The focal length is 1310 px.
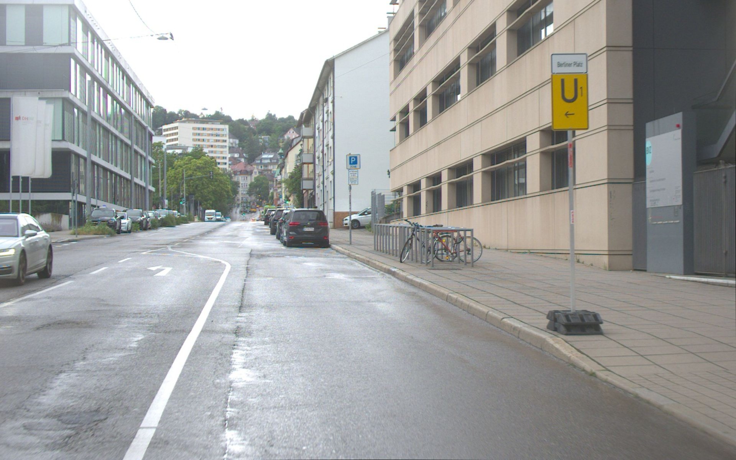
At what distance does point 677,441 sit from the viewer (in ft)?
28.5

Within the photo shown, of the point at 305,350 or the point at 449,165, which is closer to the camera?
the point at 305,350

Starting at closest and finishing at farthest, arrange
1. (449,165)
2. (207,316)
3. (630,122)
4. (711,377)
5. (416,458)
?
(416,458) < (711,377) < (207,316) < (630,122) < (449,165)

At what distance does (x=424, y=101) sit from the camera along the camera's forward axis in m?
66.8

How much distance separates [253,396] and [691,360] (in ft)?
14.3

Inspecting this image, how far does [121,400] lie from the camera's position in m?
10.4

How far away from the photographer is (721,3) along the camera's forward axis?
31881 mm

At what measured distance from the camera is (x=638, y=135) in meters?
29.7

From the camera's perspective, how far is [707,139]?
31653 millimetres

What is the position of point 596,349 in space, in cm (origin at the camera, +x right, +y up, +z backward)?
(231, -124, -1314)

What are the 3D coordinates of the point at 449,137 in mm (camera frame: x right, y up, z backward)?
(3687, 3832, -57621)

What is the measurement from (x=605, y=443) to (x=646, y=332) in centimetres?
595

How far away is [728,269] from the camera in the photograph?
24.2m

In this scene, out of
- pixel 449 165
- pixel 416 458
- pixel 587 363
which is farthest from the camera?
pixel 449 165

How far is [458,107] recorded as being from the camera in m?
54.9

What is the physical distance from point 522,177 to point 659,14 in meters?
15.2

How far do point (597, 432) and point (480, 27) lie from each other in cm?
4079

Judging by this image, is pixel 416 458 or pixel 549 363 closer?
pixel 416 458

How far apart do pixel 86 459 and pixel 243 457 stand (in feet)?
3.13

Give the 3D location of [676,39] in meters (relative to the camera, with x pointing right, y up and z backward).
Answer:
(7.52, 4.46, -31.81)

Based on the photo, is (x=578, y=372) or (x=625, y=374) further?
(x=578, y=372)

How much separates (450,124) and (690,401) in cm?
4714

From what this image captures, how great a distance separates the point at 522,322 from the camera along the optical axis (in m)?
15.8
